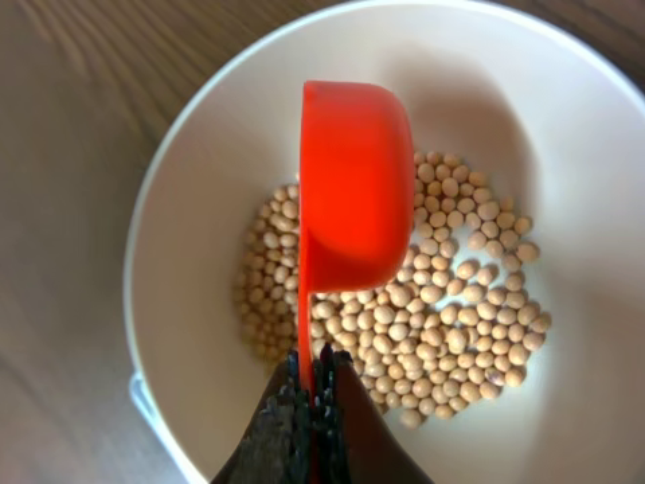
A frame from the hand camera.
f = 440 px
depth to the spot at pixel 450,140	17.3 cm
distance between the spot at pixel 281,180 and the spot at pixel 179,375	9.2 cm
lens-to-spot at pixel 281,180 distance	19.6 cm
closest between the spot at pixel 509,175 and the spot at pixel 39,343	The spot at pixel 509,175
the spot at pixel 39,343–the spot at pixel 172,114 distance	18.5 cm
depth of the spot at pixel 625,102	11.6 cm
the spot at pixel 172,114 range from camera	28.5 cm
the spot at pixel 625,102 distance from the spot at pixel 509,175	5.1 cm
